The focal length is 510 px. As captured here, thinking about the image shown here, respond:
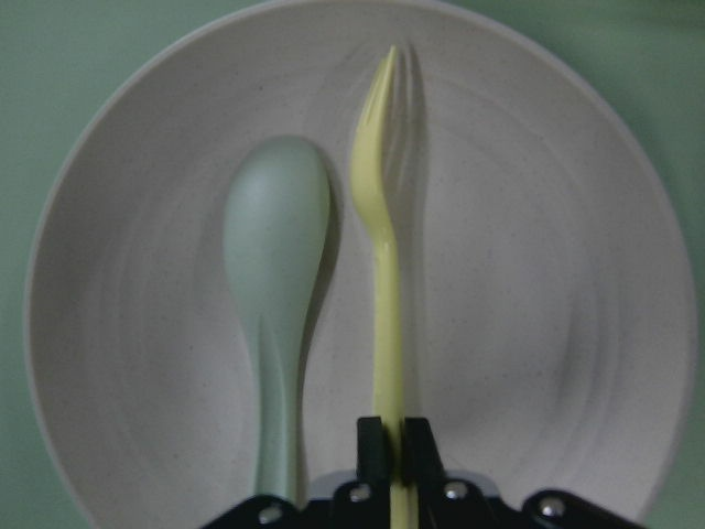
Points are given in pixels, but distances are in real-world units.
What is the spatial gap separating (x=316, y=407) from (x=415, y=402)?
0.110 feet

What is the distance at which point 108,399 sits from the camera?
17.4cm

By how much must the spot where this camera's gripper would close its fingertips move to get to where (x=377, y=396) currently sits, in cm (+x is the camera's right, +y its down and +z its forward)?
(-0.5, -1.5, 0.9)

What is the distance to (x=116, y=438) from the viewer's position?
173 mm

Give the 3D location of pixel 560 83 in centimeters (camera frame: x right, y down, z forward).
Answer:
(5.8, -5.1, 14.3)

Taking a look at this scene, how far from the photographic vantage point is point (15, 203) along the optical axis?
19.3 cm

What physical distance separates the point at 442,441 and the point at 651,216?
9.4 centimetres

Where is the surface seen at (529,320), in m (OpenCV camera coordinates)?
(0.057, 0.017, 0.166)

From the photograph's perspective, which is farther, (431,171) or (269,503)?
(431,171)

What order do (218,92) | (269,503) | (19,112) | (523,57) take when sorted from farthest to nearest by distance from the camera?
(19,112), (218,92), (523,57), (269,503)

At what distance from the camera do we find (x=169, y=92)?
160mm

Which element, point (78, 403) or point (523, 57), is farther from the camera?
point (78, 403)

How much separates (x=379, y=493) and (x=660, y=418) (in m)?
0.085

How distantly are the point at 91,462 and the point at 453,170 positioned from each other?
0.152 m

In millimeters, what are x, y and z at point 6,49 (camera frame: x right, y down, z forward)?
(-132, -82, 192)

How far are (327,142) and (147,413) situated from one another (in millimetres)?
112

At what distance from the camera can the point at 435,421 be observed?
0.558 feet

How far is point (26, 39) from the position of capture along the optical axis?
0.191 m

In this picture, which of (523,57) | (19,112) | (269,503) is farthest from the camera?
(19,112)

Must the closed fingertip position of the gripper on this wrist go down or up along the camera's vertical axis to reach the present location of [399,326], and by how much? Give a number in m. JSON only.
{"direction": "up", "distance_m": 0.038}

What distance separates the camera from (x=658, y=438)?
141 mm

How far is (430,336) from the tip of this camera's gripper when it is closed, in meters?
0.038

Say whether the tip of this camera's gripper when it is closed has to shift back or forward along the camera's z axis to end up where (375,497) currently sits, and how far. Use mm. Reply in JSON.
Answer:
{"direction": "back", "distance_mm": 49}

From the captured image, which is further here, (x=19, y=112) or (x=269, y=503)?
(x=19, y=112)

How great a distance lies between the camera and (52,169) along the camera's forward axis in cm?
19.1

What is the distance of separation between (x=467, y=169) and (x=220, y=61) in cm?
8.5

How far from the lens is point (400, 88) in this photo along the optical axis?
0.531 ft
